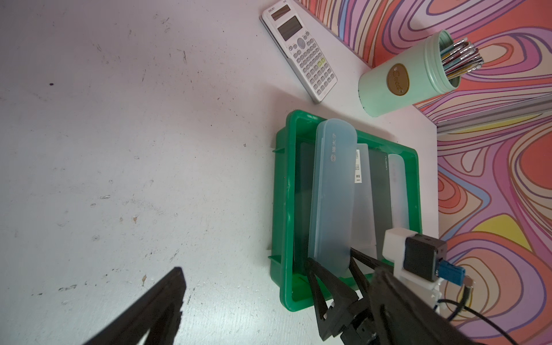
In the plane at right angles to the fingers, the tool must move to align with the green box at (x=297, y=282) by 3 centimetres to the right and 17 centimetres down.
